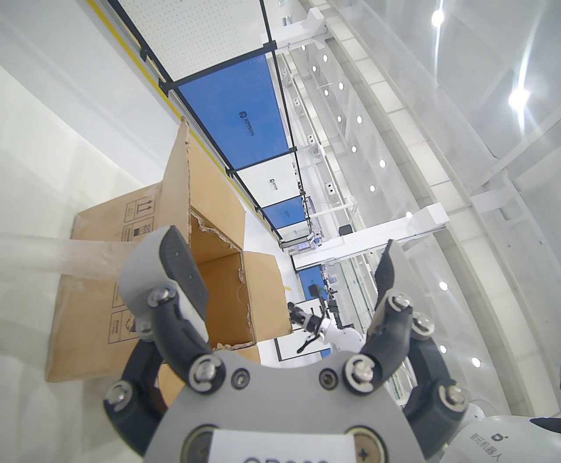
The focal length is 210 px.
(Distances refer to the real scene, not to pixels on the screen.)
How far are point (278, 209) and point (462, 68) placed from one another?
13.638ft

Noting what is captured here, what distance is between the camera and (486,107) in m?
3.232

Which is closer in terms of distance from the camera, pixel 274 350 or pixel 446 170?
pixel 274 350

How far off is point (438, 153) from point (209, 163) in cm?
551.8

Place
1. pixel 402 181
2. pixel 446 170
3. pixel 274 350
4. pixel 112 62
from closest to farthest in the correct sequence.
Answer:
pixel 112 62, pixel 274 350, pixel 446 170, pixel 402 181

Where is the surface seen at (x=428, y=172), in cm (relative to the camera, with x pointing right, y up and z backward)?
(309.8, 127.1, -441.1)

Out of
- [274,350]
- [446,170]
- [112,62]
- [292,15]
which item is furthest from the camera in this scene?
[292,15]

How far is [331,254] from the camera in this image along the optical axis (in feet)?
17.672

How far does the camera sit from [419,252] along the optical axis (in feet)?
17.207

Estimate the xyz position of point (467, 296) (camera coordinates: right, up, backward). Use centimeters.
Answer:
(397.0, -141.0, -433.8)

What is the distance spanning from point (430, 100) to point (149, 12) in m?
5.080

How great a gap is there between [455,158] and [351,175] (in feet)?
9.548

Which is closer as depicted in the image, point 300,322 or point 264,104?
point 300,322

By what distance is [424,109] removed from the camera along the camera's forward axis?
4.407 metres

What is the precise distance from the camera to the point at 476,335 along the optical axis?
4.232 meters

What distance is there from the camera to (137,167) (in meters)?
1.324

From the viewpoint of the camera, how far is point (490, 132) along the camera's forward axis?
3.313 meters

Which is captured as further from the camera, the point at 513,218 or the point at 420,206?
the point at 420,206

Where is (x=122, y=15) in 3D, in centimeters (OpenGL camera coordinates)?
(-121.9, 162.2, -138.8)

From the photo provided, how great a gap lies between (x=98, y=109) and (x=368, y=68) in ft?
20.639

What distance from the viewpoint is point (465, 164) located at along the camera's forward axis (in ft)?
13.028

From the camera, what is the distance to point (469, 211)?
413.8cm

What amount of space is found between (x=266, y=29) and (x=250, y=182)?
199.2cm
